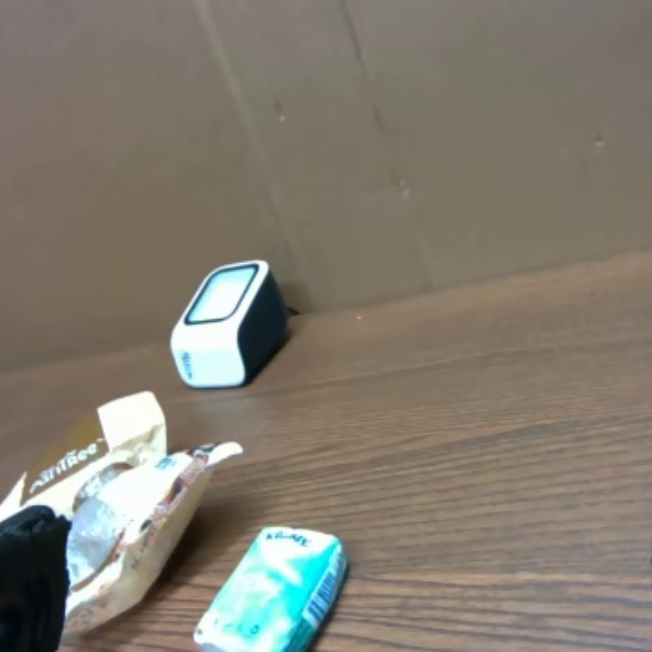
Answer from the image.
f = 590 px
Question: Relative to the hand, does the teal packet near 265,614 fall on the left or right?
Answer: Left.

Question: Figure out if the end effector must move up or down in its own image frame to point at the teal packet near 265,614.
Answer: Down.

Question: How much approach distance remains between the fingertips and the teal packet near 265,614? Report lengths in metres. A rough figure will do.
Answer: Approx. 0.13 meters.

